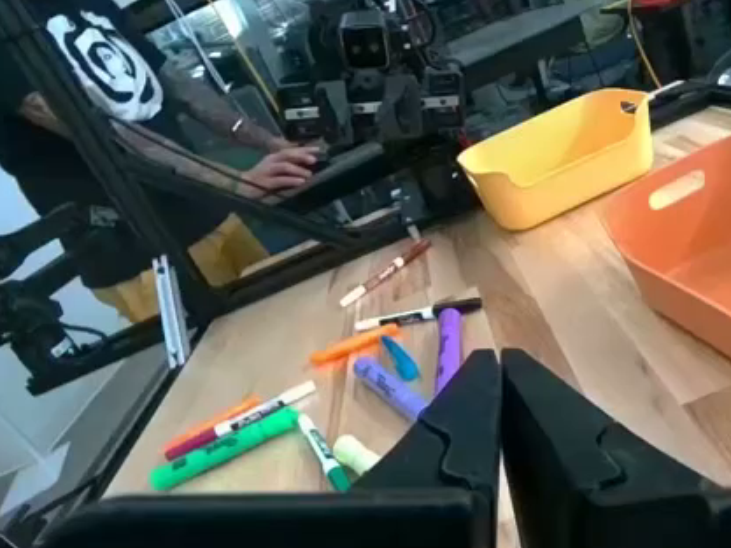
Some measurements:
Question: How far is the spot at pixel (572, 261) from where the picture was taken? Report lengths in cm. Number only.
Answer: 48.4

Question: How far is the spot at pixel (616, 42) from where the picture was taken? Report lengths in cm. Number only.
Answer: 299.2

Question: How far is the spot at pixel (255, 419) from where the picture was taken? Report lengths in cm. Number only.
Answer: 49.2

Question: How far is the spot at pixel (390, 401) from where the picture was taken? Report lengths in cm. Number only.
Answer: 42.7

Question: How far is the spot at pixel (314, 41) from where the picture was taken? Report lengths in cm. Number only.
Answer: 58.1

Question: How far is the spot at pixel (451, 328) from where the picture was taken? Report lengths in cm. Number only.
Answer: 46.8

